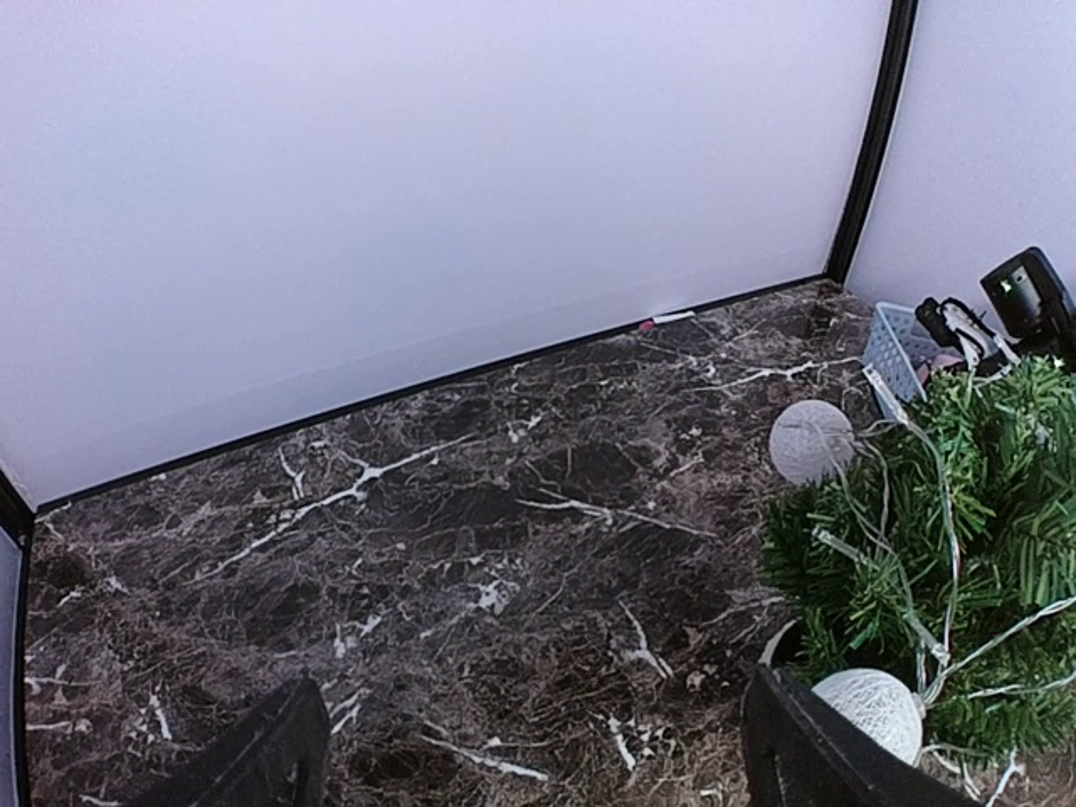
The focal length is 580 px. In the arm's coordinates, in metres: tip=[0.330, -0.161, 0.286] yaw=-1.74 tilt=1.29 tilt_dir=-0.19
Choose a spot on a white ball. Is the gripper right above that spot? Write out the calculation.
White ball: at (871, 698)
Spot straight below the gripper: below the image
Error right in the image ≈ 0.115 m
Error up in the image ≈ 0.017 m
Image right, in the arm's axes = (cos(yaw), sin(yaw)) = (cos(-1.74), sin(-1.74)) = (-0.168, -0.986)
Image up, in the arm's axes = (-sin(yaw), cos(yaw)) = (0.986, -0.168)
Move = error right × image right + error up × image up = 0.115 × (-0.168, -0.986) + 0.017 × (0.986, -0.168) = (-0.003, -0.116) m
New position = tip + move = (0.330, -0.161) + (-0.003, -0.116) = (0.327, -0.277) m
Distance to move = √((-0.003)² + (-0.116)²) = 0.116 m
Lined up (within 0.02 m)? 0.116 ≥ 0.02, so no
